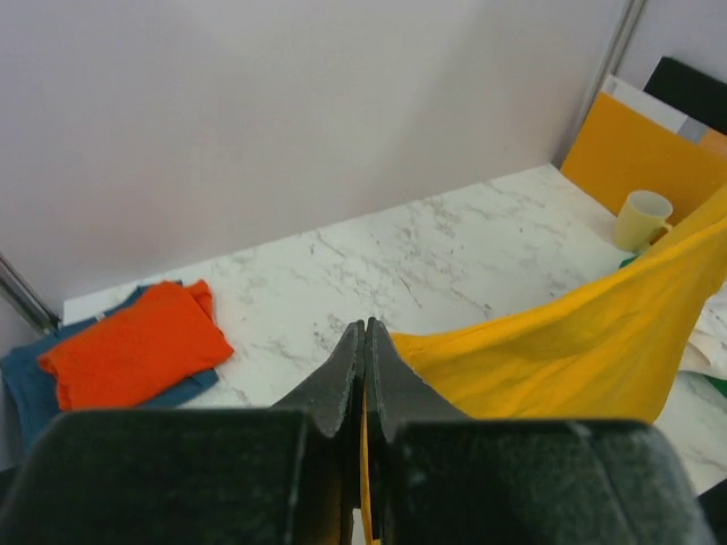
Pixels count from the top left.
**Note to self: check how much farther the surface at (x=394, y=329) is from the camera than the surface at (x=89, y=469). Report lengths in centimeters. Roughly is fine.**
73

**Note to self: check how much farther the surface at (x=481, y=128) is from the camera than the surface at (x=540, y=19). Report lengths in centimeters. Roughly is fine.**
13

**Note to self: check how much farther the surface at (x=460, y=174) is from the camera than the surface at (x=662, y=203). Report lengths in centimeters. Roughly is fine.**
15

